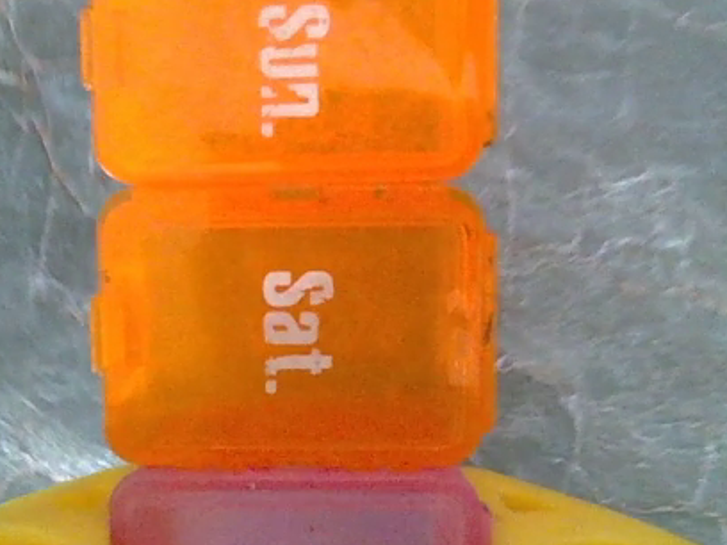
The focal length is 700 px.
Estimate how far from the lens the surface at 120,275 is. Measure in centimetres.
6.9 cm
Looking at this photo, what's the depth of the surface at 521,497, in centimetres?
8.5 cm
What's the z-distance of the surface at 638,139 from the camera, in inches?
5.5 in
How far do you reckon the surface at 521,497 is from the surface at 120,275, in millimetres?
53 mm
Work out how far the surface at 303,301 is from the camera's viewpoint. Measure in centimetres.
6.8 cm
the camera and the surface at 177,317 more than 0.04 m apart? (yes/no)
Yes
